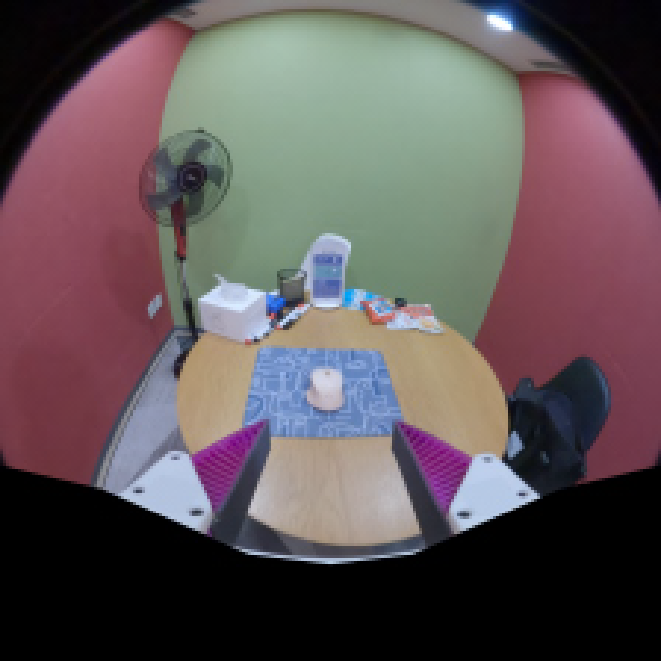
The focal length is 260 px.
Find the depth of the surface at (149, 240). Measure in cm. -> 123.6 centimeters
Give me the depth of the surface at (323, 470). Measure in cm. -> 36.6 centimeters
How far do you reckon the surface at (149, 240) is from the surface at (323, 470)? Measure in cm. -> 161.9 centimeters
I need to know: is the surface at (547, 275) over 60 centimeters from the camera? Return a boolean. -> true
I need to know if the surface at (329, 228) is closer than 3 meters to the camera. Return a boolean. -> true
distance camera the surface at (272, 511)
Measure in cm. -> 29.5 centimeters
